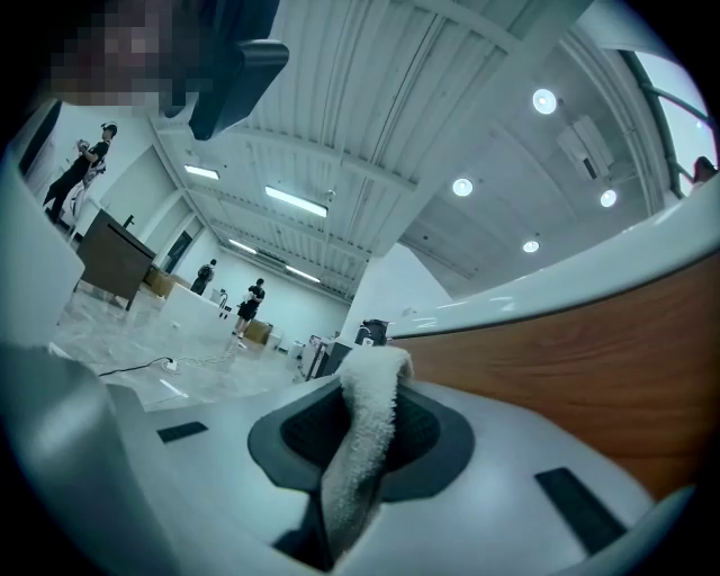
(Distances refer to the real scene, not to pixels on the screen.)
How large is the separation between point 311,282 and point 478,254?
268.08 inches

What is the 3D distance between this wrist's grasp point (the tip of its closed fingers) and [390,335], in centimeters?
13.2

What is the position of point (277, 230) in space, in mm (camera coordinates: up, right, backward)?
(1608, -2352, -4191)

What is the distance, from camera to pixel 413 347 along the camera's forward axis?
165 millimetres

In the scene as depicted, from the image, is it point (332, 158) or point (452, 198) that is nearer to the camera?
point (332, 158)

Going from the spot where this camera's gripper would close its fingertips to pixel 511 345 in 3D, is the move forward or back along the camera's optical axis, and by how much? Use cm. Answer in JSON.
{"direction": "back", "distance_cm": 3.3}

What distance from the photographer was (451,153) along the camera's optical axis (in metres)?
1.405

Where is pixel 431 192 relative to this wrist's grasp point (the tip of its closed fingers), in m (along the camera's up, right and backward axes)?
(1.257, 0.845, -1.774)

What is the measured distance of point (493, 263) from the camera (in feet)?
20.581

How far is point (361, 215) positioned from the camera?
292.8 centimetres

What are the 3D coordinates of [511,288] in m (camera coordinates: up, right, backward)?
(0.001, 0.091, -0.086)

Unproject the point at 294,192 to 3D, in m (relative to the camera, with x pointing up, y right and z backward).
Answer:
(1.849, -1.340, -2.877)

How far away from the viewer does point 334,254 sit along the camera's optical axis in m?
4.506

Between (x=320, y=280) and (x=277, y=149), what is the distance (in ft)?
13.038

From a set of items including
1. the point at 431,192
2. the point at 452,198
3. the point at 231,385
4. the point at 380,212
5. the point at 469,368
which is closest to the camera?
the point at 469,368

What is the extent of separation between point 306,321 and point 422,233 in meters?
5.577

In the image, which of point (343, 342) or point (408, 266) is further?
point (408, 266)

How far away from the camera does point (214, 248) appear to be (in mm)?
5254

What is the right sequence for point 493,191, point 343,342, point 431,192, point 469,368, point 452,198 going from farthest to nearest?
point 452,198 → point 493,191 → point 431,192 → point 343,342 → point 469,368

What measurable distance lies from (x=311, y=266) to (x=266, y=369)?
3570 mm

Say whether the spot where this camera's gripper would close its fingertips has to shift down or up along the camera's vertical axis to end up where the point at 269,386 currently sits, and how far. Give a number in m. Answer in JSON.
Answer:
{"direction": "down", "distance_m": 1.180}

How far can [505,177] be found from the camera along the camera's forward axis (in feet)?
11.042

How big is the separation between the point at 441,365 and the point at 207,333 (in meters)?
3.630

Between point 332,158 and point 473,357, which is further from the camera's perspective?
point 332,158

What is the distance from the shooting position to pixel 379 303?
379.9cm

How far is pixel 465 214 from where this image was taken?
502.5cm

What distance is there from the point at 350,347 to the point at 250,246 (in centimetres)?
612.4
